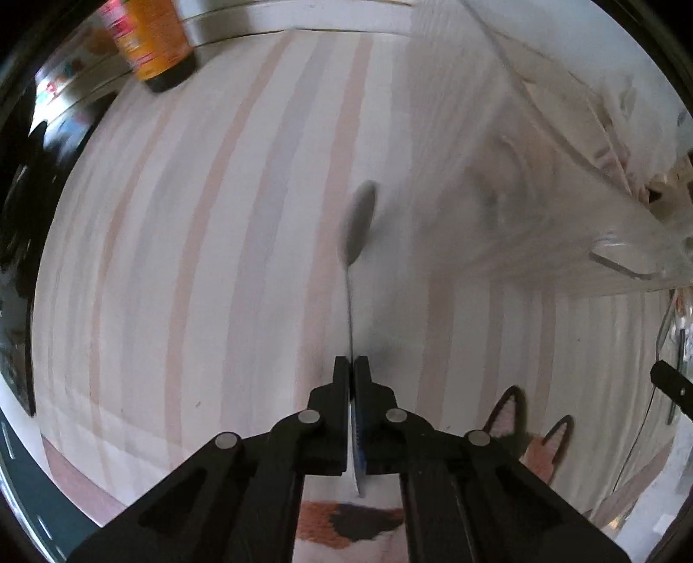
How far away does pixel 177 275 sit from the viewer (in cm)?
12.2

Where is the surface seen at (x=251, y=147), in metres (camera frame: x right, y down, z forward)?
(-0.058, -0.089, 0.134)

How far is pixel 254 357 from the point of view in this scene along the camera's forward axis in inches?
4.69

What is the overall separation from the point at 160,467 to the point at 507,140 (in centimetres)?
32.2

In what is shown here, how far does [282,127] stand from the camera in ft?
0.447

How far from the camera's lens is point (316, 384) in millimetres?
119

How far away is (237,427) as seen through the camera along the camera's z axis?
0.374 feet

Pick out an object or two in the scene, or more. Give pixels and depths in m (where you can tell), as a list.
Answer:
- cat-pattern mat [537,438]: 0.117 m
- metal spoon [358,229]: 0.129 m
- sauce bottle [149,43]
- tray [563,195]: 0.141 m

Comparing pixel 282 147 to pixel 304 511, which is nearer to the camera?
pixel 304 511

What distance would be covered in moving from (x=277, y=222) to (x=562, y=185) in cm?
20.9

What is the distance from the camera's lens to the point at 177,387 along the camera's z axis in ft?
0.376

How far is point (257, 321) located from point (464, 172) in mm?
144

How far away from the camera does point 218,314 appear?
12.1 cm

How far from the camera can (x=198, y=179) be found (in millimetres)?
130

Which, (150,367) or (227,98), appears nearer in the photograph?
(150,367)

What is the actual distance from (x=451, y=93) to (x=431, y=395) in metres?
0.209

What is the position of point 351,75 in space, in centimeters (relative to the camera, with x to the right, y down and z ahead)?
(0.3, -16.2, 14.5)

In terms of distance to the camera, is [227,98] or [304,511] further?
[227,98]
